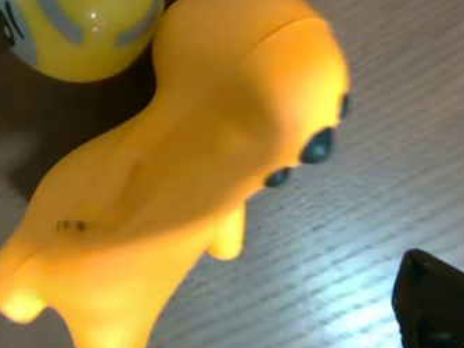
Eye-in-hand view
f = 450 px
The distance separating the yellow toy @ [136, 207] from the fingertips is four centimetres.
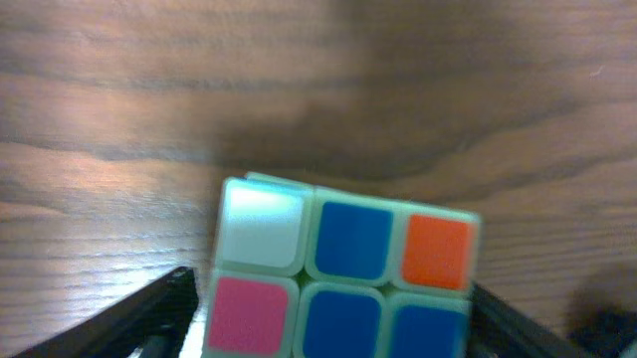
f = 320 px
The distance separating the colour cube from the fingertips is three centimetres.
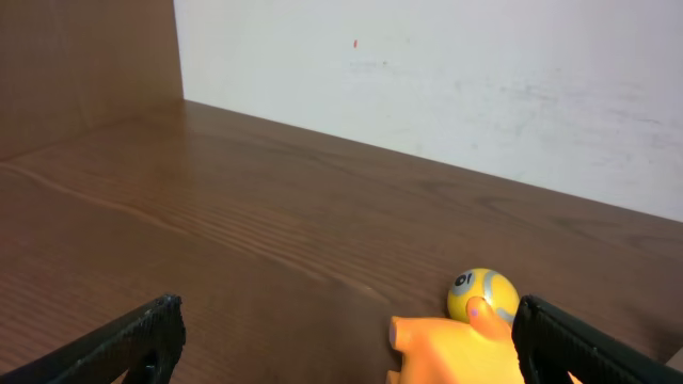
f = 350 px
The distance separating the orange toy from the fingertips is fifteen centimetres.
